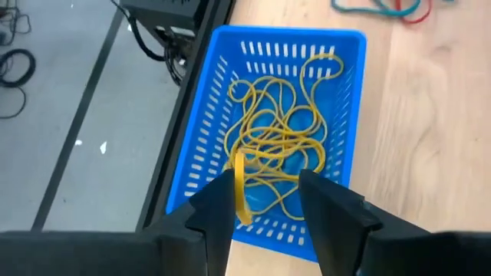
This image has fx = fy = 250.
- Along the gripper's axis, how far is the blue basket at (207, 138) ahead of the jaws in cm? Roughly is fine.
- 9 cm
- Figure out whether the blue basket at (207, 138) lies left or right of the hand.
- Left
